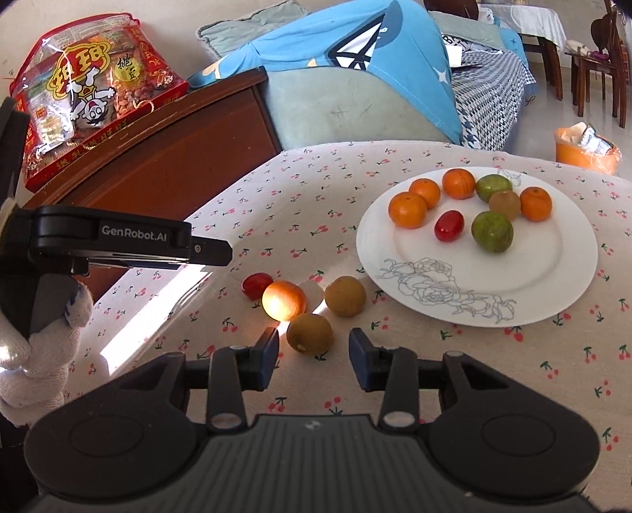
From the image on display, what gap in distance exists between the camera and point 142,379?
0.069 metres

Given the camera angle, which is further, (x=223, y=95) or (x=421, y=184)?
(x=223, y=95)

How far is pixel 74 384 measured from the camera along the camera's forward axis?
217 mm

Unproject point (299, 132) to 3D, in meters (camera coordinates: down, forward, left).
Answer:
(-0.236, 0.487, 0.022)

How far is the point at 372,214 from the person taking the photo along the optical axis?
260 mm

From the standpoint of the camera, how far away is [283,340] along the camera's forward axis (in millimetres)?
200

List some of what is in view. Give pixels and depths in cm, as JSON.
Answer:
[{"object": "dark wooden cabinet", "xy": [169, 158], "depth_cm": 37.7}, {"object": "red snack bag", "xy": [90, 95], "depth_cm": 37.2}, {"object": "white plate", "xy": [533, 284], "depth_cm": 15.3}, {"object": "red tomato", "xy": [449, 225], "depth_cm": 20.7}]

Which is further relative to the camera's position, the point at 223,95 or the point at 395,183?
the point at 223,95

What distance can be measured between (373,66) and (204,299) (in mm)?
351

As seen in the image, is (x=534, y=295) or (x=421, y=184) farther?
(x=421, y=184)

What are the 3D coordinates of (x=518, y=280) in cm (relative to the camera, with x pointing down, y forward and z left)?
(1.0, 16.3, -14.0)

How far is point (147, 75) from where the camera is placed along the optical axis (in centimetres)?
43.8

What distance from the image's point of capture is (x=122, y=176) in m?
0.331

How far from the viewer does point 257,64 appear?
43.6 cm

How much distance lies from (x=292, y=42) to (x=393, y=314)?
42.5cm

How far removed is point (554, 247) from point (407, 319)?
5.25 inches

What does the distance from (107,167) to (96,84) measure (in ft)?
0.885

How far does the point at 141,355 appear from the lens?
22.6 cm
